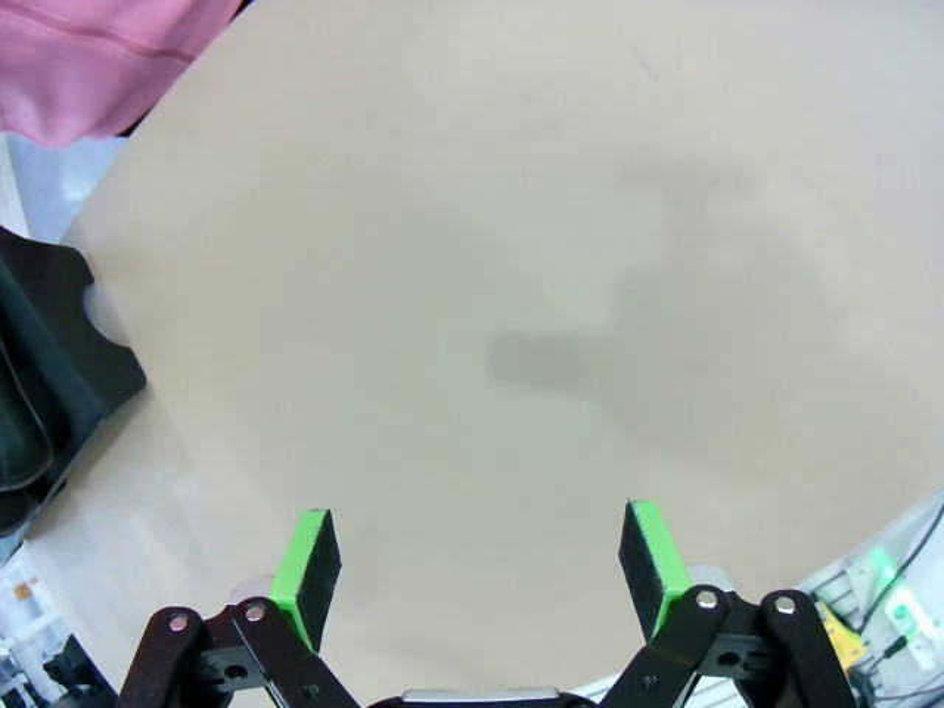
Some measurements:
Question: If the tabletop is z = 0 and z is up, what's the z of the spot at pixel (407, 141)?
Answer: It's 0.0 cm up.

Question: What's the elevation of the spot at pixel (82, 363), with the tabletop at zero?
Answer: It's 6.0 cm up.

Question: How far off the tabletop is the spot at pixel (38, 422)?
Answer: It's 9.3 cm up.

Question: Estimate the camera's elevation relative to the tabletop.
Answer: The camera is at 32.5 cm.

